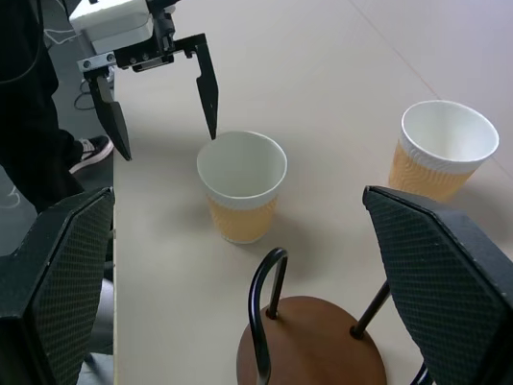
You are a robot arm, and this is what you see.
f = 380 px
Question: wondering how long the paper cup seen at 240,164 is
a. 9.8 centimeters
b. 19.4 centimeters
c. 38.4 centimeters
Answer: a.

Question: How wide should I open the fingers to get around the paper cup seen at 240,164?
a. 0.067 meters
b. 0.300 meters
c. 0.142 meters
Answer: a.

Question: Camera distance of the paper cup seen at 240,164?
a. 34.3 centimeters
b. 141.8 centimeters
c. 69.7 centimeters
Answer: a.

